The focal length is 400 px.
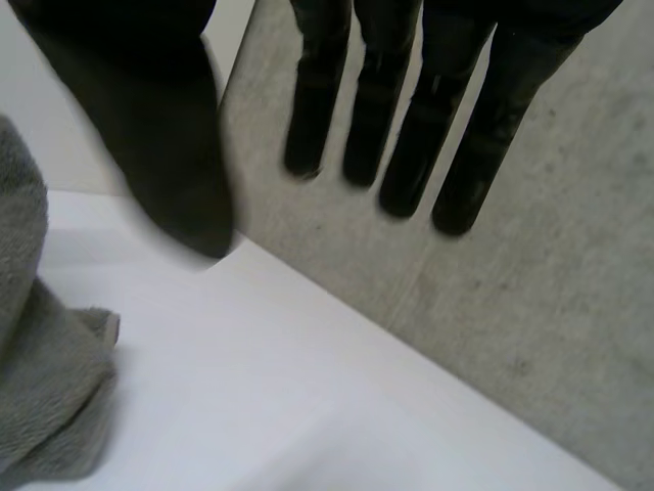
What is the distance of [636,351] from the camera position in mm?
531

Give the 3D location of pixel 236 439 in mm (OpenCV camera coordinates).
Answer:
(-85, 193, 391)

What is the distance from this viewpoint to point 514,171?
0.607 meters

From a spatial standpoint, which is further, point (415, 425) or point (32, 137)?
point (32, 137)

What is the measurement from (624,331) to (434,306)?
0.259 m

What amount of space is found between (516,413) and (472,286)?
200 mm

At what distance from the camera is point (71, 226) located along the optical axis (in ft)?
2.106

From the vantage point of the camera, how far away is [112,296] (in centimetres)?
53.1

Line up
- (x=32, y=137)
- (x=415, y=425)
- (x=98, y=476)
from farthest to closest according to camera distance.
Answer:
(x=32, y=137) → (x=415, y=425) → (x=98, y=476)

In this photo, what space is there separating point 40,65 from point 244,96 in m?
0.386

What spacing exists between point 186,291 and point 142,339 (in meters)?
0.137

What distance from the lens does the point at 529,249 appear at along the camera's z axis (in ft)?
1.958

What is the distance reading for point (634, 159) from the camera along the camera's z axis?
0.530 m

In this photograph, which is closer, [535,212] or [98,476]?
[98,476]

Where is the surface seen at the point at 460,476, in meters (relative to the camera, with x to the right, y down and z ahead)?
(0.155, 0.264, 0.451)

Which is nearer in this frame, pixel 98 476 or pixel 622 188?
pixel 98 476

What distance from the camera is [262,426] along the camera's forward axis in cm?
41.9

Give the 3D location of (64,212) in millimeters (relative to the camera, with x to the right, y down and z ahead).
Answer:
(-434, -50, 671)

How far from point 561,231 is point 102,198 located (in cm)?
79.7

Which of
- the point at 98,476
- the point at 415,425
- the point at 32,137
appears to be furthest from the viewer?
the point at 32,137

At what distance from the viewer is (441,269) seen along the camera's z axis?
66.7 centimetres

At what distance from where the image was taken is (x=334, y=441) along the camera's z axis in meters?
0.434

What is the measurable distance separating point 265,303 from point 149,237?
242 millimetres
